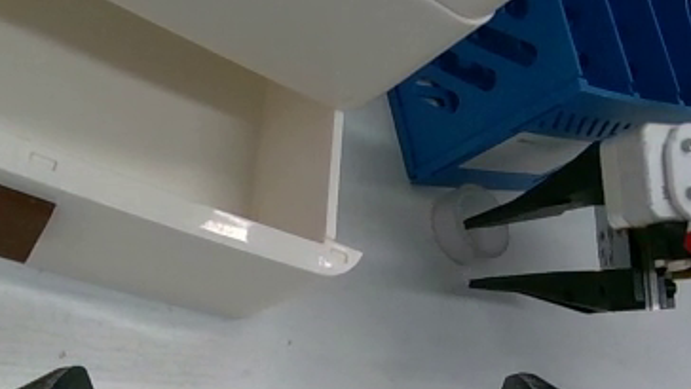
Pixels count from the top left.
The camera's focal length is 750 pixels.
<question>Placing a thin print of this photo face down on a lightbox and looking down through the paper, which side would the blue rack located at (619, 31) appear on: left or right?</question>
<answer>Left.</answer>
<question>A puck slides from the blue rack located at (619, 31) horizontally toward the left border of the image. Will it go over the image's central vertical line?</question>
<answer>Yes.</answer>
